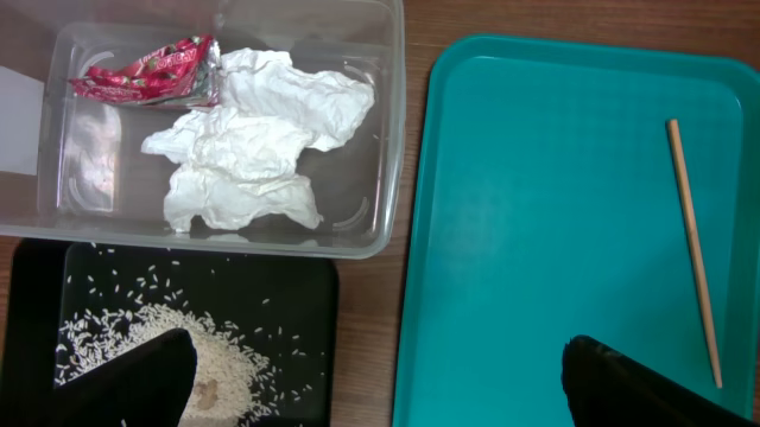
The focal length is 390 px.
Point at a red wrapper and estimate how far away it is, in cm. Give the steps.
Pixel: (168, 81)
Opposite edges: (85, 75), (215, 70)
Size in pixels = √((215 − 85)² + (75 − 70)²) = 130 px
Real size ≈ 11.2 cm
Distance from the camera = focal length × real size / size in pixels = 390 × 11.2 / 130 = 33.6 cm
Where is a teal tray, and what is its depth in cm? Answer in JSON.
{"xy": [550, 261], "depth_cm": 34.8}
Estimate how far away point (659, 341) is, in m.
0.345
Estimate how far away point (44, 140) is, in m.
0.329
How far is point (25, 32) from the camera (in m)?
0.304
